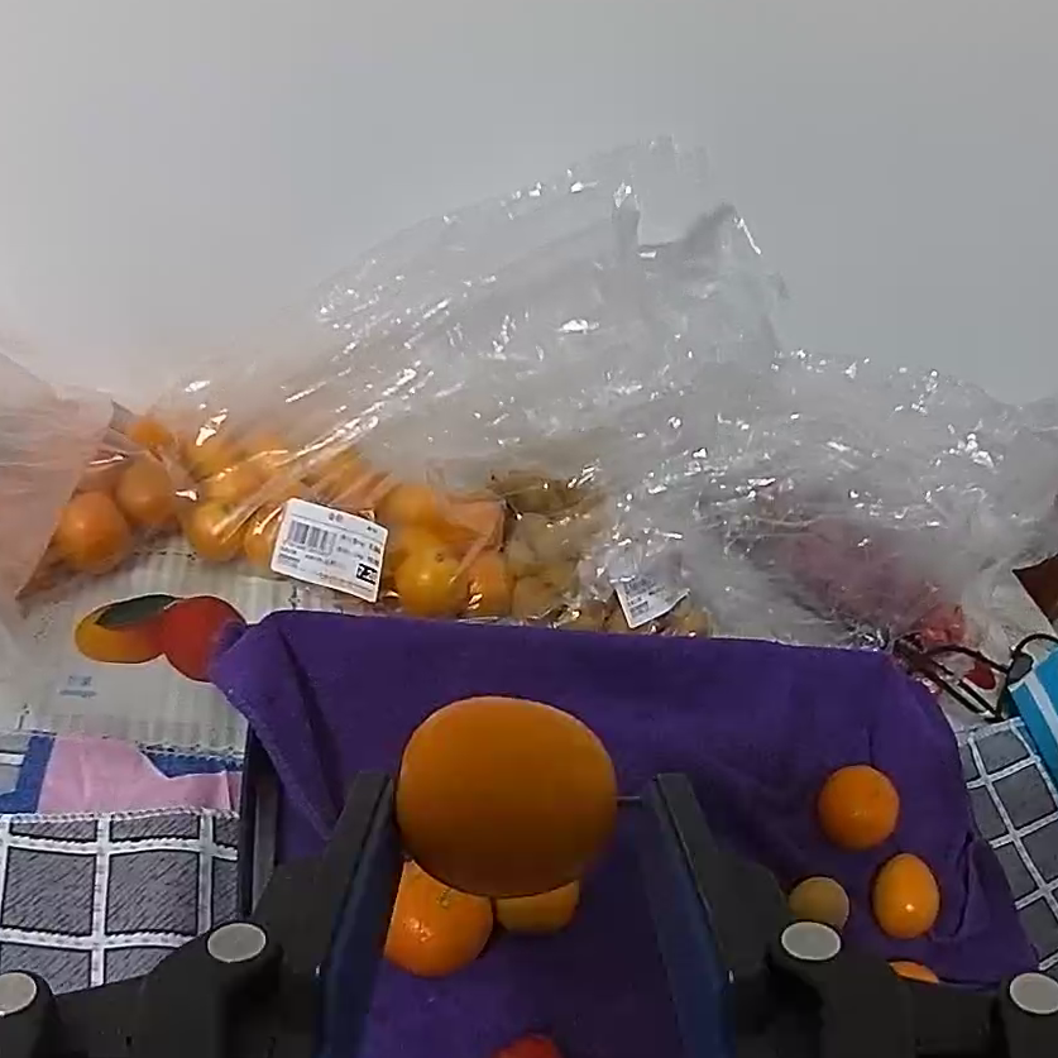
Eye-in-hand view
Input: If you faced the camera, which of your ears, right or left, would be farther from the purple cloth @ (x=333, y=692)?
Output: left
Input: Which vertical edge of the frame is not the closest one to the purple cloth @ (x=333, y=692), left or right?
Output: right
